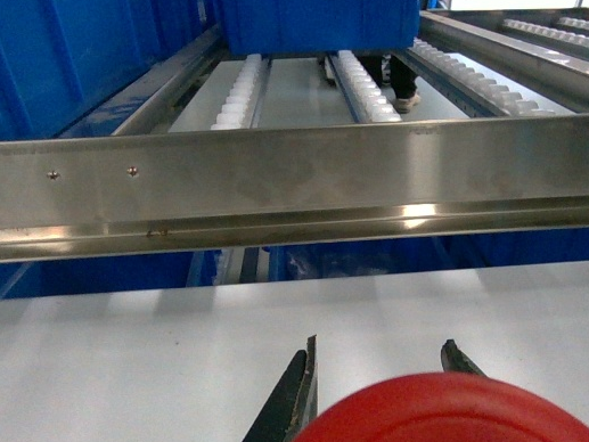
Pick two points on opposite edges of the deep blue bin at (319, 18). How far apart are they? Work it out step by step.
Real size ≈ 32.9 cm
Edges: (219, 18), (418, 18)
Size in pixels = 418 - 219 = 199 px
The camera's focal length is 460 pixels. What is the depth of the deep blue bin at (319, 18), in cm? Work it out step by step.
Distance from the camera = focal length * real size / size in pixels = 460 * 32.9 / 199 = 76.1 cm
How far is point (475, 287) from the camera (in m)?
0.46
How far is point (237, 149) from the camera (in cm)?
33.1
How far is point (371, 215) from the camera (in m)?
0.38
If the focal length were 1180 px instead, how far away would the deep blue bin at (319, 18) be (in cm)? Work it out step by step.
Distance from the camera = focal length * real size / size in pixels = 1180 * 32.9 / 199 = 195.1 cm
